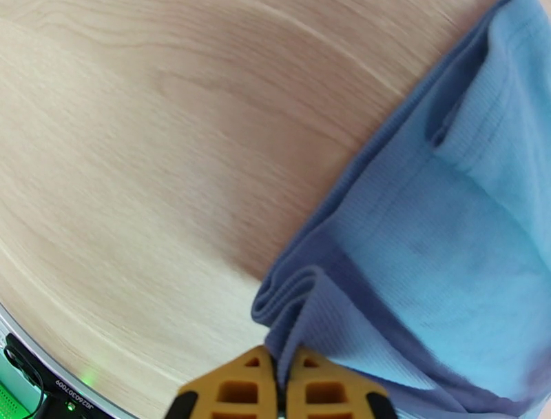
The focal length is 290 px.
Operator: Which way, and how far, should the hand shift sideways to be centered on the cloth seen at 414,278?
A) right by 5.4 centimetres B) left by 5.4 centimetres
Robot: A
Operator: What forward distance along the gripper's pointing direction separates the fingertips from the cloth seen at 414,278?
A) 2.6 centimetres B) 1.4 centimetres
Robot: A
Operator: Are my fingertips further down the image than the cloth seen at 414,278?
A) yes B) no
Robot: A
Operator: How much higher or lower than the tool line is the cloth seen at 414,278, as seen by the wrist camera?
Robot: Up by 1.2 centimetres.
